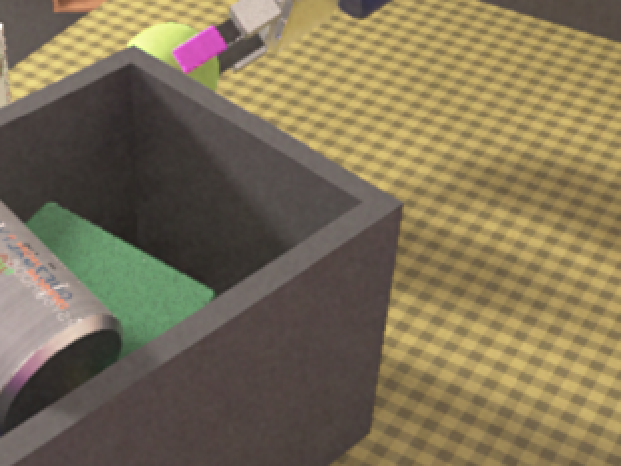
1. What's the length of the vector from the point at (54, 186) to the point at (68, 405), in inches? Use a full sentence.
The straight-line distance between the point at (54, 186) and the point at (68, 405) is 8.9 inches.
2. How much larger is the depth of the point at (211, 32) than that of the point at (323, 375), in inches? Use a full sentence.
Behind the point at (323, 375), at a greater camera distance, sits the point at (211, 32), by 6.2 inches.
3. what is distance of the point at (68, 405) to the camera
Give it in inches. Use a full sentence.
The distance from the camera to the point at (68, 405) is 19.5 inches.
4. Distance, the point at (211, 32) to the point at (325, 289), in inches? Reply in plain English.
Straight-line distance, the point at (211, 32) to the point at (325, 289): 10.4 inches.
